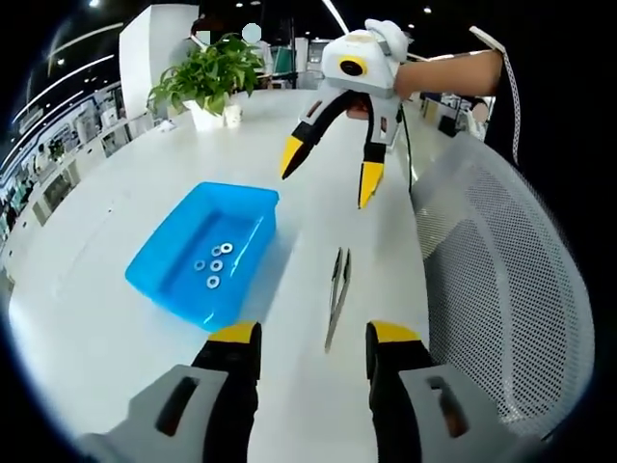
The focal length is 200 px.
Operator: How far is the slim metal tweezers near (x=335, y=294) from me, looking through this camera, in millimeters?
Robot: 203 millimeters.
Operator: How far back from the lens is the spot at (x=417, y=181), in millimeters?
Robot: About 348 millimeters from the camera.
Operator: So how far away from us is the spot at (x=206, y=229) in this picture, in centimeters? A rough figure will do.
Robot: Close to 25 centimeters.
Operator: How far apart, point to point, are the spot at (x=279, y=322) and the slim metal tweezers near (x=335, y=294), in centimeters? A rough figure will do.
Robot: It's about 6 centimeters.
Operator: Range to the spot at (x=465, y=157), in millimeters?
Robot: Looks like 247 millimeters.
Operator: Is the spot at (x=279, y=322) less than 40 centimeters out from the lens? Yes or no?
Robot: yes
